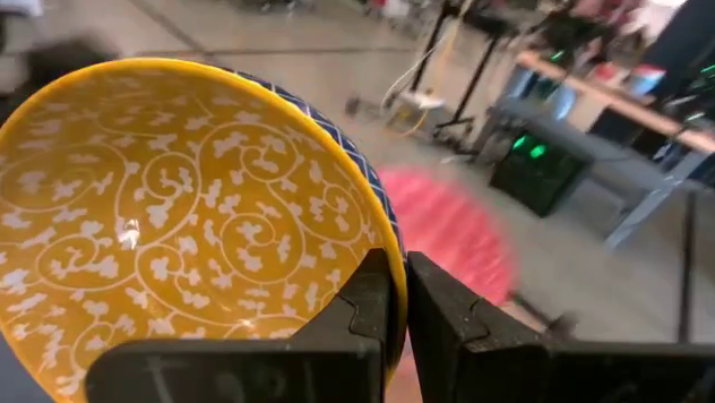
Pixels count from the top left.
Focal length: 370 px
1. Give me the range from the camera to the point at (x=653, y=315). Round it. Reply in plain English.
6ft or so.
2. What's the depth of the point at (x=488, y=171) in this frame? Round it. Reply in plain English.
It's about 8ft away.
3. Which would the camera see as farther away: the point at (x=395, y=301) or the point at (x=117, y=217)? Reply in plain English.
The point at (x=117, y=217) lies farther out.
